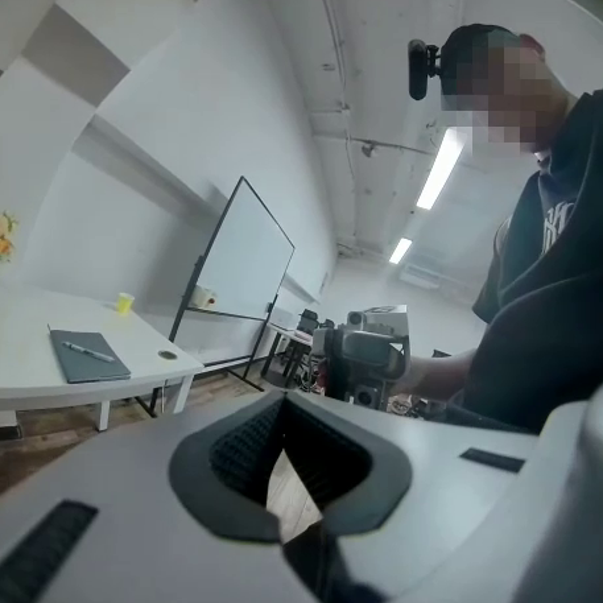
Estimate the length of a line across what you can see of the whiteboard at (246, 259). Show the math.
Physical size: about 84.9 cm
Endpoints: (223, 313), (267, 211)
Size in the image = sqrt((267 - 223)^2 + (313 - 211)^2) = 111 px
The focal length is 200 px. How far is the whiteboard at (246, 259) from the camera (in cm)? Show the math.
Distance = focal length * physical size / size in the image = 200 * 84.9 / 111 = 153.0 cm
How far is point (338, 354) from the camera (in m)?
0.159
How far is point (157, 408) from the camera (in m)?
1.179
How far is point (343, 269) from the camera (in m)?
5.050
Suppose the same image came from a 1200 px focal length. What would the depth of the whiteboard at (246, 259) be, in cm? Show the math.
Distance = focal length * physical size / size in the image = 1200 * 84.9 / 111 = 917.8 cm
